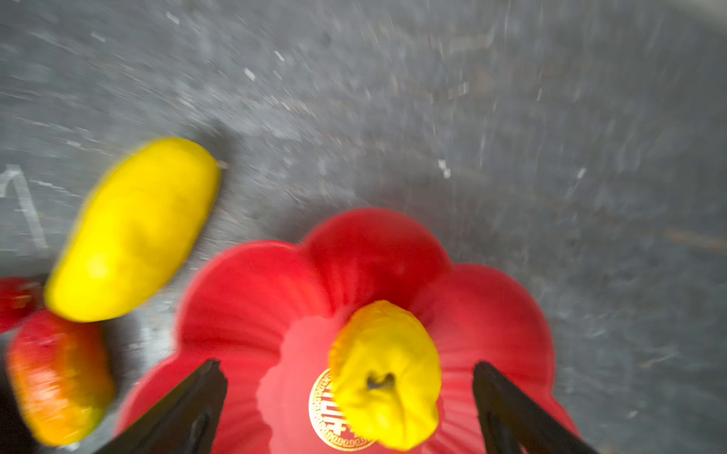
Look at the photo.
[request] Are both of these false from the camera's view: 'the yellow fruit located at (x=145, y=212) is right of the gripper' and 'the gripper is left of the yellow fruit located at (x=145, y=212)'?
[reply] Yes
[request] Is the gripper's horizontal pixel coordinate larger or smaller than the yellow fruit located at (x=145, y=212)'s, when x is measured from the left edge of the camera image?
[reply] Larger
